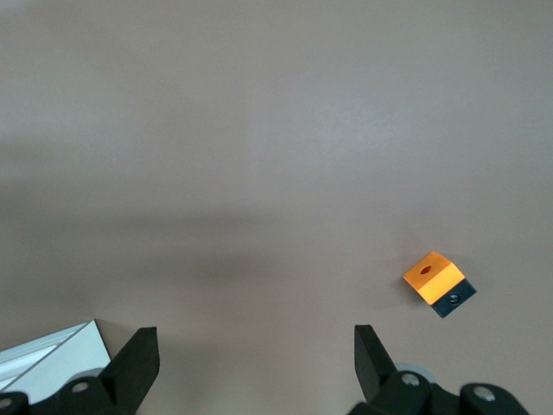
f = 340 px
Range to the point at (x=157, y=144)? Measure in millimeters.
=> The range from the camera to the point at (x=157, y=144) is 589 millimeters.
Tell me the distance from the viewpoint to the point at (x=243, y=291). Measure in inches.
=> The estimated depth of the point at (x=243, y=291) from the camera is 24.4 inches.
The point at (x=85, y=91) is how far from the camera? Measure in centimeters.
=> Along the camera's viewing axis, the point at (x=85, y=91) is 58.0 centimeters out.
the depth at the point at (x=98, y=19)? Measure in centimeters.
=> Relative to the camera, the point at (x=98, y=19) sits at a depth of 56.3 centimeters.
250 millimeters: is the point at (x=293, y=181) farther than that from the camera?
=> yes
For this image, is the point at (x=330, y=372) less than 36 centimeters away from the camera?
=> no
